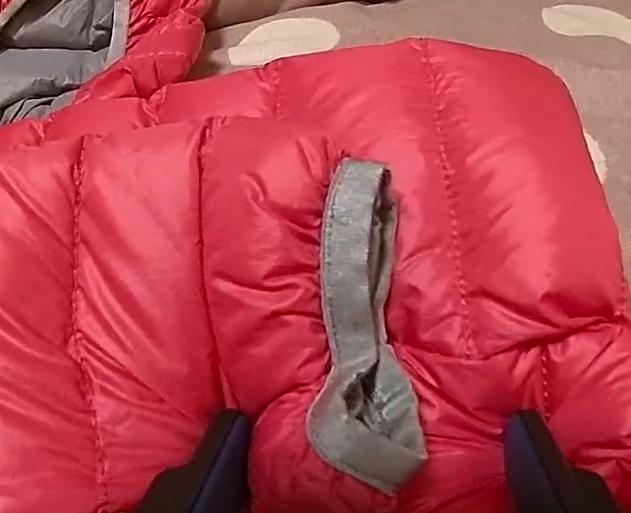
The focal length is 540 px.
- What is the distance between the camera and the jacket located at [36, 315]? In centimetres, please. Just the number.
= 10.7
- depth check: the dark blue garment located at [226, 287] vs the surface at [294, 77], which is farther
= Not in view
